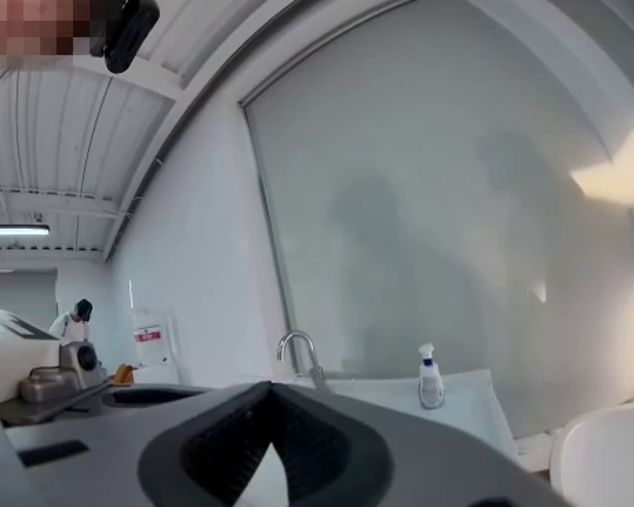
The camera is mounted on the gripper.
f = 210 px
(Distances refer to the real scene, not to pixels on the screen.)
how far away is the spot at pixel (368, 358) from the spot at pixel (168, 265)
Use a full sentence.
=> As the crow flies, the spot at pixel (168, 265) to the spot at pixel (368, 358) is 148.9 cm.
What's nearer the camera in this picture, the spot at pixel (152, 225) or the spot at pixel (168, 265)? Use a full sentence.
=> Between the spot at pixel (168, 265) and the spot at pixel (152, 225), the nearer to the camera turns out to be the spot at pixel (168, 265).
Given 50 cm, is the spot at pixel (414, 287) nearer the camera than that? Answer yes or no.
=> No.
